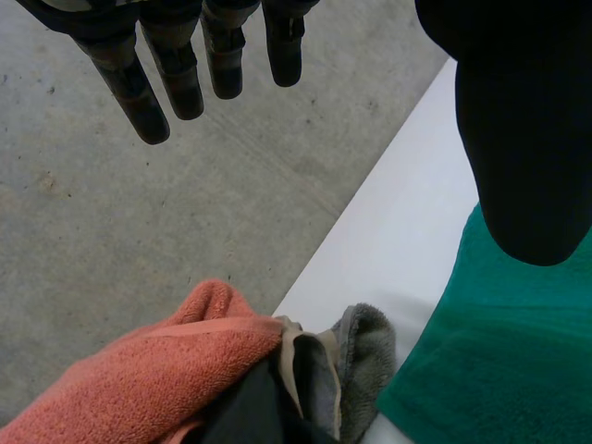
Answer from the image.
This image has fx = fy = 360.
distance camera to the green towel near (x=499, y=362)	0.224 metres
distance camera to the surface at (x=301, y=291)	0.593 metres
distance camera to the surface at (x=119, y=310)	0.568 metres
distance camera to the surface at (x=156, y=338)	0.245 metres
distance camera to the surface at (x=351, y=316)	0.308 metres
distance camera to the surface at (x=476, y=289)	0.273 metres
